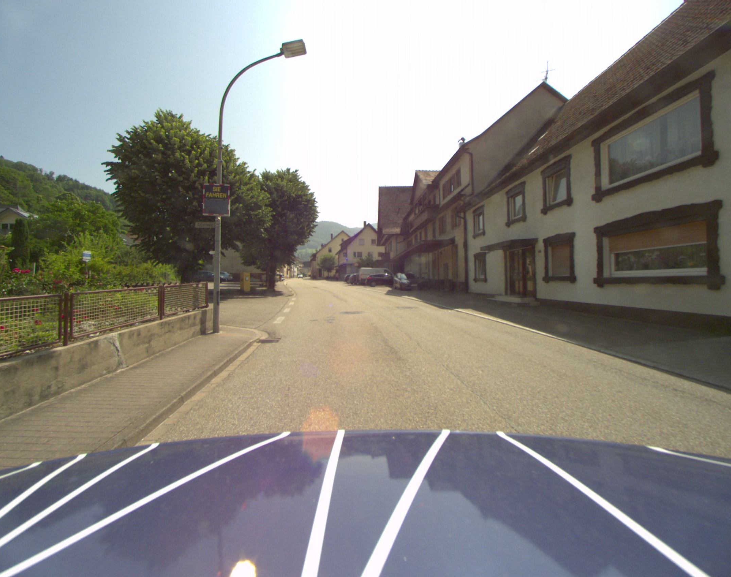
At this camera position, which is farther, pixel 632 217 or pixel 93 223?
pixel 93 223

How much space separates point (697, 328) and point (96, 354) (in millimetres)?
11316

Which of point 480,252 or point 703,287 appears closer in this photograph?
point 703,287

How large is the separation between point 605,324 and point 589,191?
406 cm

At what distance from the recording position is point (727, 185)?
21.6 feet

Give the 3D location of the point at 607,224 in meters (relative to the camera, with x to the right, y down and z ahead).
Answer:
(6.93, -1.87, 9.51)

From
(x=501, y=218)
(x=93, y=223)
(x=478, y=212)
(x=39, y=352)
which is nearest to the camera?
(x=39, y=352)

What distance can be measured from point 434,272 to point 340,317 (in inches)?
747

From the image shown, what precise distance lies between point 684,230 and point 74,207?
61233mm

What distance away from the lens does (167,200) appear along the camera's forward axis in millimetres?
14223

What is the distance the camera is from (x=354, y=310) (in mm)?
13305

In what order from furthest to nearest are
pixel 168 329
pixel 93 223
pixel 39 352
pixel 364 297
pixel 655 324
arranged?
pixel 93 223 > pixel 364 297 > pixel 655 324 > pixel 168 329 > pixel 39 352

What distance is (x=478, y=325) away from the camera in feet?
33.0

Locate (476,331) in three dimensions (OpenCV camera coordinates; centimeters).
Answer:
(301, 117, 892)

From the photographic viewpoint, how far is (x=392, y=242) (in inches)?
1711

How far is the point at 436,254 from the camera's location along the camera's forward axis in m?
28.0

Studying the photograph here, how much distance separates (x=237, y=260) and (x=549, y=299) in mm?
42223

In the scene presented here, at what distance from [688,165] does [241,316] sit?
1326 centimetres

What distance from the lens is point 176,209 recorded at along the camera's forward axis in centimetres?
1452

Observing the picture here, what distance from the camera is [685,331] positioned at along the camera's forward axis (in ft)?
24.9

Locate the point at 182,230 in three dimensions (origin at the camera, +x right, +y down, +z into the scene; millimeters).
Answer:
(-9269, -2899, 14735)

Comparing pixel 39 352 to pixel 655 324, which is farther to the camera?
pixel 655 324

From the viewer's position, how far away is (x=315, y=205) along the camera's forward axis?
24.9 m
